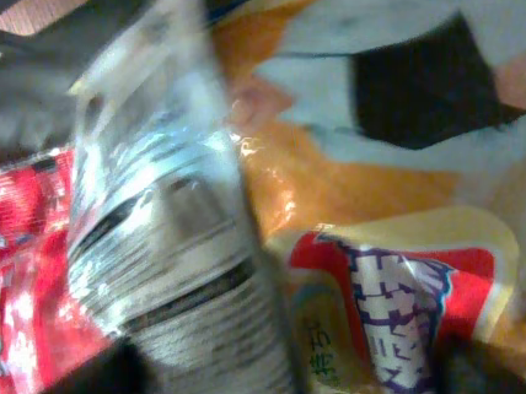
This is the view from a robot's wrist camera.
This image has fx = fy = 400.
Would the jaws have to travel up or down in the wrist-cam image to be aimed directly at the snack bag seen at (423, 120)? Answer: up
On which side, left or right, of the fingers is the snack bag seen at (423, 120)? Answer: right
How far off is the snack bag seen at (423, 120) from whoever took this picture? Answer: about 7.3 cm
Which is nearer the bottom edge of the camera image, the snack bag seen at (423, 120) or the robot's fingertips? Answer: the robot's fingertips
